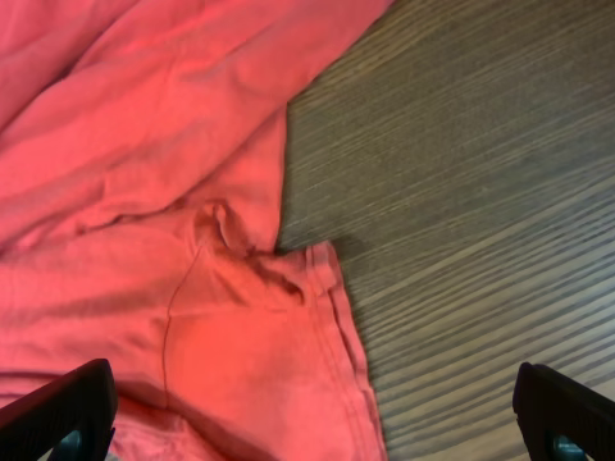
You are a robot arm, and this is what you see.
In this photo, of the spot at 332,22 and the spot at 19,114, the more distant one is the spot at 19,114.
